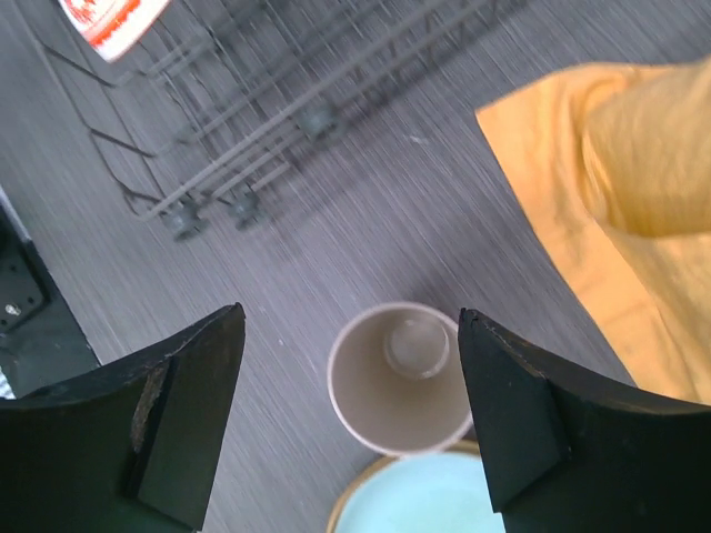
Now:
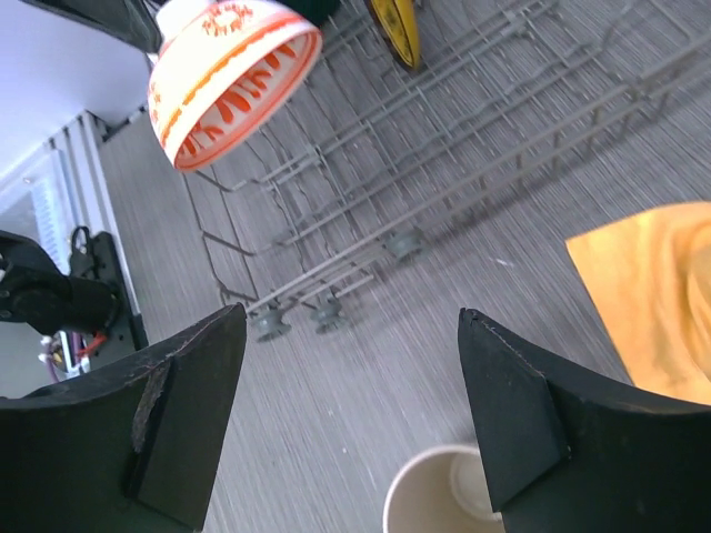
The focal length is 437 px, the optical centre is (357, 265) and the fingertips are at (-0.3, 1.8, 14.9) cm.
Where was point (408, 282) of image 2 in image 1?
[326, 170]
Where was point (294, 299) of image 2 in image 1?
[208, 194]
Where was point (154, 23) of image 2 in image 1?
out of view
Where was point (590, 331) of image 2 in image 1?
[501, 198]
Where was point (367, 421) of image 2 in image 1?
[299, 311]
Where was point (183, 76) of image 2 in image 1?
out of view
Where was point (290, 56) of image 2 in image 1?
out of view
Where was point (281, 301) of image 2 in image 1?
[194, 195]
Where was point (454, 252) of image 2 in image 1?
[369, 133]
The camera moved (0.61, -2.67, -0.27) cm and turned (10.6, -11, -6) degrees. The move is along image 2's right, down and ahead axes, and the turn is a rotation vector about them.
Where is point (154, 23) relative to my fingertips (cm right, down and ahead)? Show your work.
In image 1: out of view, so can't triangulate
Depth ≈ 22.2 cm
Right of the camera ≈ -10.4 cm
Down from the camera ≈ -12.5 cm
From the fingertips = (right, down, depth) - fingertips = (-10.4, -12.5, 22.2) - (-0.3, 1.8, 14.9) = (-10.1, -14.3, 7.3) cm
Between the fingers? no
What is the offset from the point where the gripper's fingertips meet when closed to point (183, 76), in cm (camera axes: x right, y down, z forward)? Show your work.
In image 1: out of view, so can't triangulate
Depth ≈ 20.2 cm
Right of the camera ≈ -8.1 cm
Down from the camera ≈ -8.9 cm
From the fingertips = (right, down, depth) - fingertips = (-8.1, -8.9, 20.2) - (-0.3, 1.8, 14.9) = (-7.8, -10.7, 5.3) cm
Between the fingers? no
